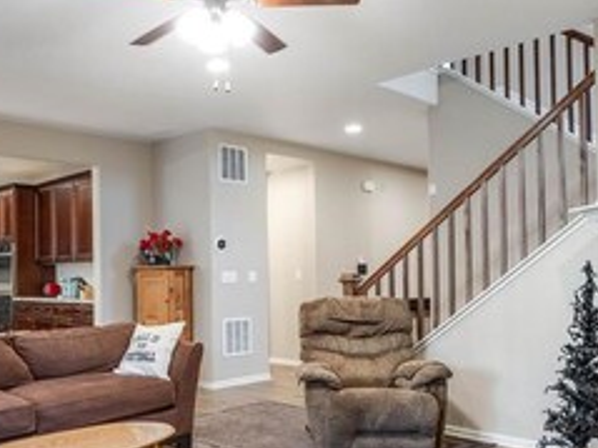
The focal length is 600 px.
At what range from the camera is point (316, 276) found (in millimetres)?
7774

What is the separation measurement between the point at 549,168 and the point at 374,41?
1.85m

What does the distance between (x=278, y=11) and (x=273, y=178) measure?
15.5 ft

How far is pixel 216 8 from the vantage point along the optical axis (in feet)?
9.36

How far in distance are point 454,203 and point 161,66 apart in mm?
2447

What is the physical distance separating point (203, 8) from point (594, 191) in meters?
3.33

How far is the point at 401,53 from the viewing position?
4.47 meters

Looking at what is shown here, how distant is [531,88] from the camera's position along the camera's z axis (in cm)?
553

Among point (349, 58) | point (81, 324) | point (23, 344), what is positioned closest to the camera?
point (23, 344)

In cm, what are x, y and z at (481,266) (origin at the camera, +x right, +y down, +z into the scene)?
(145, 38, 507)

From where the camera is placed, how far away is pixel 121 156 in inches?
260

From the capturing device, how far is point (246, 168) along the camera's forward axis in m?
6.72

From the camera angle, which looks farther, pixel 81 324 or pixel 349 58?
pixel 81 324

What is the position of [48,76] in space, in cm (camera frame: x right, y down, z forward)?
(-194, -110, 452)

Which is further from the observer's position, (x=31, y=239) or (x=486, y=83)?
(x=31, y=239)

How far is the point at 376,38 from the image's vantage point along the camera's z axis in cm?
417

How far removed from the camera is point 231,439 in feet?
13.8

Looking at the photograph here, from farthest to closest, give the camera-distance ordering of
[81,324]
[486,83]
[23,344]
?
1. [81,324]
2. [486,83]
3. [23,344]

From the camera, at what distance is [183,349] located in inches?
160

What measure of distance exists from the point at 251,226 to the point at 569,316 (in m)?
3.60

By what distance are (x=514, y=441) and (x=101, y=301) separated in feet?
13.8

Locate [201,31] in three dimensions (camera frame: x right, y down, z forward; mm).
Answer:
(-490, -904, 2926)
